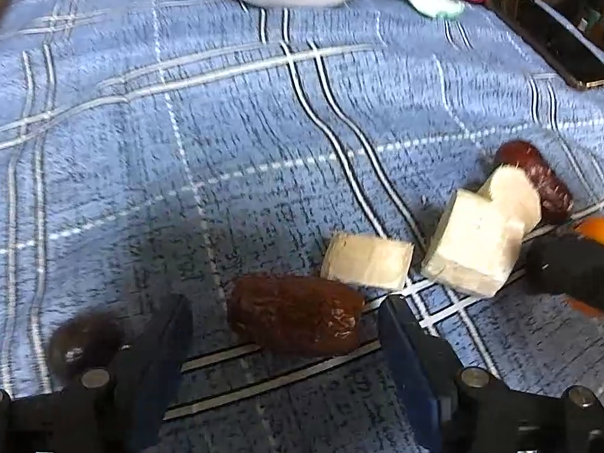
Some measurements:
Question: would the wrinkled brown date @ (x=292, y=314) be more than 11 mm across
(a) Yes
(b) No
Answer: (a) Yes

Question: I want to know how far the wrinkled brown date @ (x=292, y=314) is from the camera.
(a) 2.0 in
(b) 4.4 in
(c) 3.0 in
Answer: (b) 4.4 in

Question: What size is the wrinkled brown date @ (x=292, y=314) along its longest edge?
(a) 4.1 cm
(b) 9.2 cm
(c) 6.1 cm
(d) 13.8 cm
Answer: (a) 4.1 cm

